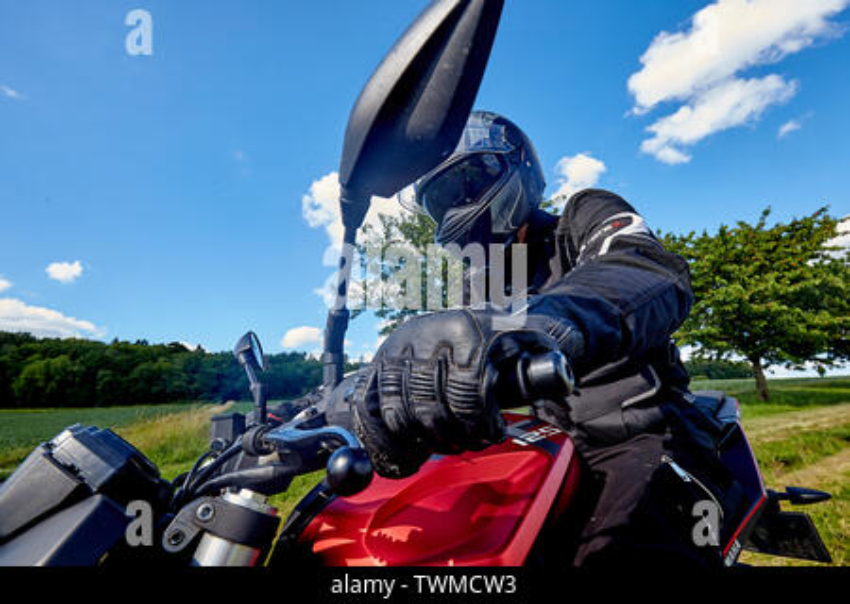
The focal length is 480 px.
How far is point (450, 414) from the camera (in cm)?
38.0
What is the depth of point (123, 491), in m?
0.505
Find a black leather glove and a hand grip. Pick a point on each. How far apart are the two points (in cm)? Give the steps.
Black leather glove: pixel (441, 387), depth ≈ 38.0 cm
Hand grip: pixel (543, 376), depth ≈ 35.7 cm
Difference in the image plane ≈ 7.7 cm
Depth difference = 38.0 - 35.7 = 2.3 cm
Distance = √(difference in the image plane² + depth difference²) = √(7.7² + 2.3²) = 8.0 cm
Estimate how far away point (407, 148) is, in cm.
51.6
